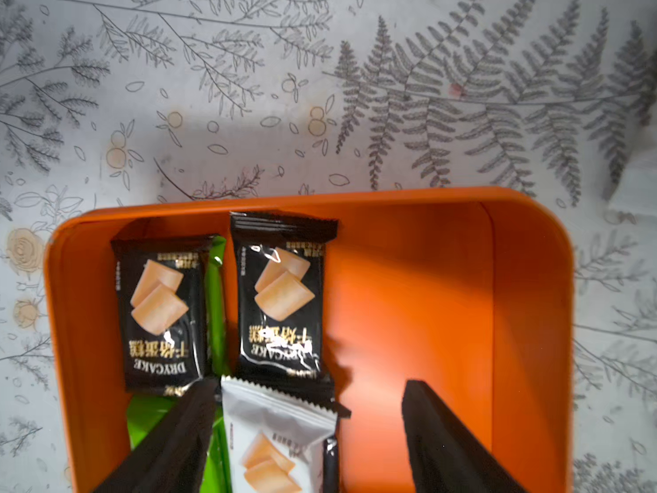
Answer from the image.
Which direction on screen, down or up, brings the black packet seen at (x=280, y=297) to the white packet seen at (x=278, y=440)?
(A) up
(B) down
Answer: (B) down
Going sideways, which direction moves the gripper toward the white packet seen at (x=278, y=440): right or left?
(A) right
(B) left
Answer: (B) left
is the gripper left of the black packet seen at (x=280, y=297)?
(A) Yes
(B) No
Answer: (B) No
